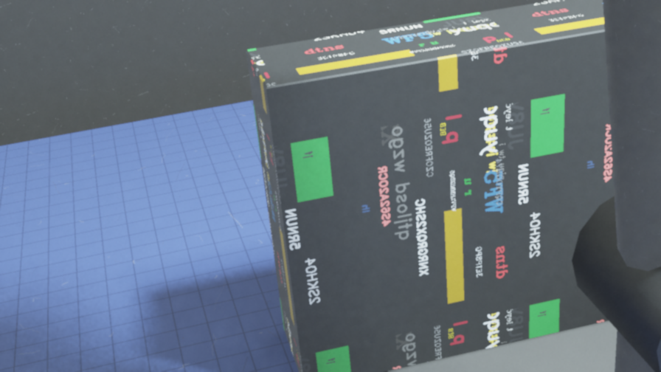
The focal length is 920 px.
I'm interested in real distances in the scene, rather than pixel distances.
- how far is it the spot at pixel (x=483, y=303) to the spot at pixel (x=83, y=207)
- 37.0 cm
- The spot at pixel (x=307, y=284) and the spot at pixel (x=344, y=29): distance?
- 56.2 cm
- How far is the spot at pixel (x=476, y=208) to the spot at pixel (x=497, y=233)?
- 2.1 cm
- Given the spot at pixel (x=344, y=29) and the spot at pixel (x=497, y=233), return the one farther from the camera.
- the spot at pixel (x=344, y=29)
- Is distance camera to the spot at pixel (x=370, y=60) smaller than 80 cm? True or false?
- true
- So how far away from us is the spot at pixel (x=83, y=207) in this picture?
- 74.7 cm
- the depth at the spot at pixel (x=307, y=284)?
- 48.4 cm
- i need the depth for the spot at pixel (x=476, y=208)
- 49.0 cm
